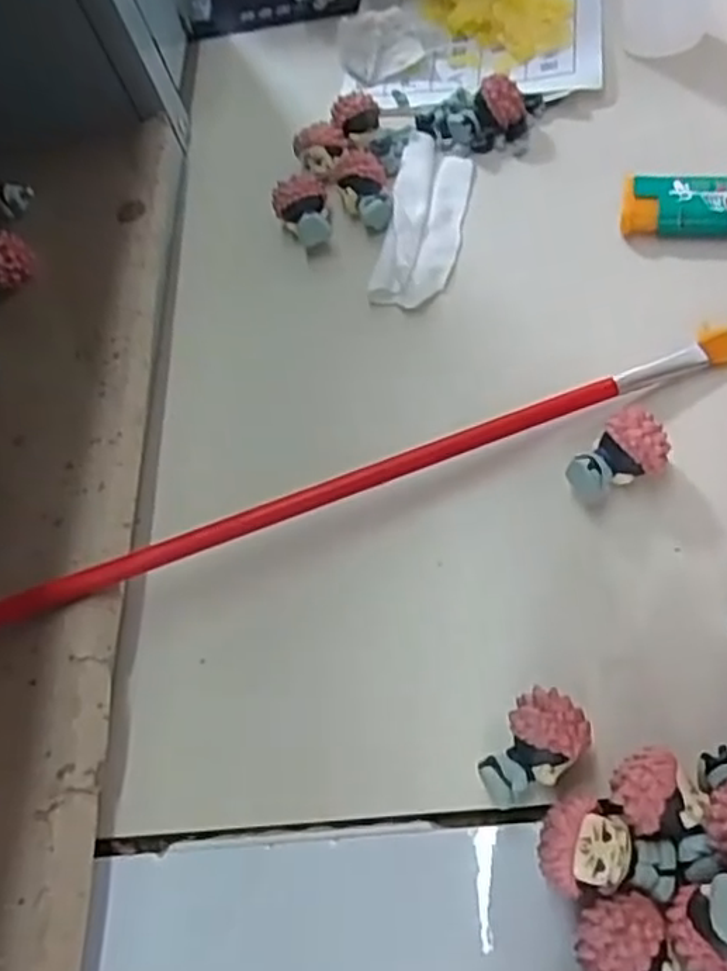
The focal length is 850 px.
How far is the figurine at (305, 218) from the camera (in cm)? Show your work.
Edge pixels: (307, 171), (308, 254)
Actual span ≈ 3.1 cm
Apparent span = √((308 − 307)² + (254 − 171)²) = 83 px
Depth = focal length × actual span ÷ apparent span = 850 × 3.1 ÷ 83 = 31.7 cm
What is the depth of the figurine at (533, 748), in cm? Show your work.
Edge pixels: (582, 709), (491, 802)
Actual span ≈ 3.1 cm
Apparent span = √((582 − 491)² + (802 − 709)²) = 130 px
Depth = focal length × actual span ÷ apparent span = 850 × 3.1 ÷ 130 = 20.3 cm
